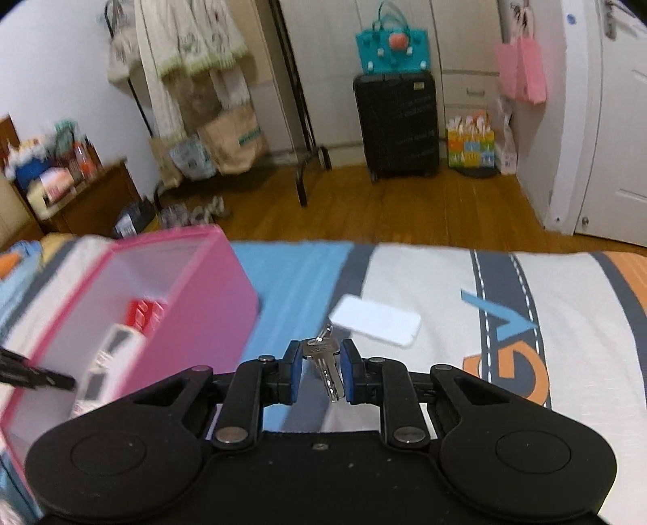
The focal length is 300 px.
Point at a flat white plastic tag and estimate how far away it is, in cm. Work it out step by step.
Location: (375, 320)
Endpoints: (332, 309), (418, 333)
Size in the image = √((418 - 332)² + (333 - 309)²) = 89 px
Actual size ≈ 8.7 cm
Depth = focal length × actual size / size in the image = 300 × 8.7 / 89 = 29.3 cm
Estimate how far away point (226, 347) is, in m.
0.259
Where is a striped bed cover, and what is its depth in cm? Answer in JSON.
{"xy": [445, 291], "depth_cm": 28.8}
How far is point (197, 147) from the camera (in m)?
1.370
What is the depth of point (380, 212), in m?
1.197
